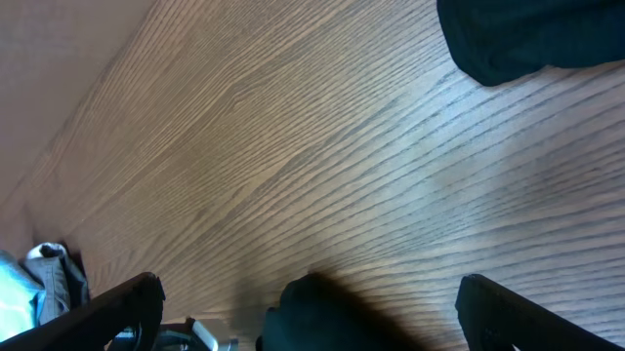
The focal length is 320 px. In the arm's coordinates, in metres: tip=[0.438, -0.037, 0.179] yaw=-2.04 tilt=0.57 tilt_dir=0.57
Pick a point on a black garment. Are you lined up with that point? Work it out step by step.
Black garment: at (509, 35)
Spot straight below the gripper: (422, 186)
Error right in the picture ≈ 0.051 m
Error up in the picture ≈ 0.103 m
Picture right, in the arm's axes = (cos(yaw), sin(yaw)) = (cos(-2.04), sin(-2.04)) = (-0.452, -0.892)
Picture up, in the arm's axes = (-sin(yaw), cos(yaw)) = (0.892, -0.452)
Move = error right × picture right + error up × picture up = 0.051 × (-0.452, -0.892) + 0.103 × (0.892, -0.452) = (0.069, -0.092) m
Goal = tip + move = (0.438, -0.037) + (0.069, -0.092) = (0.507, -0.129) m
Distance to move = √(0.069² + (-0.092)²) = 0.115 m
Lined up (within 0.02 m)? 0.115 ≥ 0.02, so no
